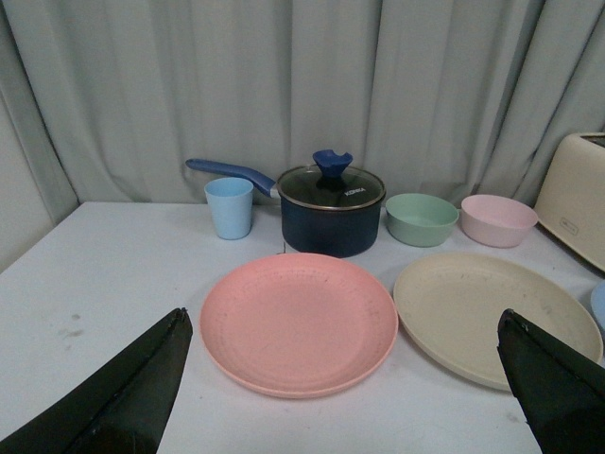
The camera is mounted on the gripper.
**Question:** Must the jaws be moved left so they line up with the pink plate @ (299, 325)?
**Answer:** Yes

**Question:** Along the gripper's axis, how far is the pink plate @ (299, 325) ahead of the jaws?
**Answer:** Roughly 25.9 centimeters

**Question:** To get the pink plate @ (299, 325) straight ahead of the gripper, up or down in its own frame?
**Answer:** Down

